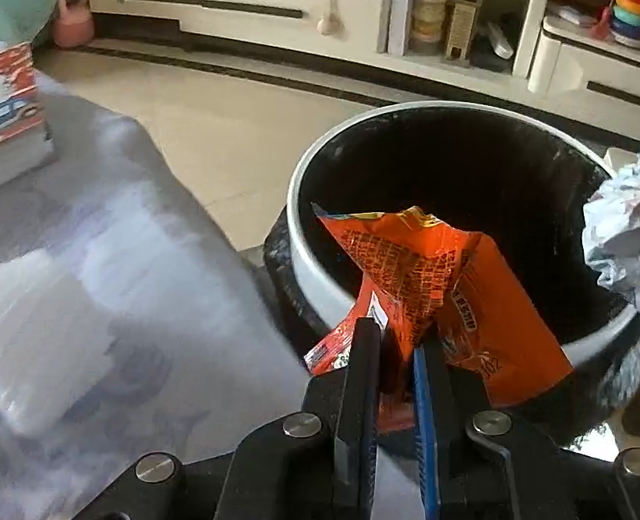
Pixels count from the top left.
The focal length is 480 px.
the spot at pixel (379,262) distance to camera = 4.6 inches
camera-to-spot at pixel (304,100) distance = 46.6 inches
more distant of the spot at pixel (460,490) / the spot at pixel (551,101) = the spot at pixel (551,101)
closer: the spot at pixel (200,489) or the spot at pixel (275,355) = the spot at pixel (200,489)
the spot at pixel (465,454) z distance from camera = 3.0 inches
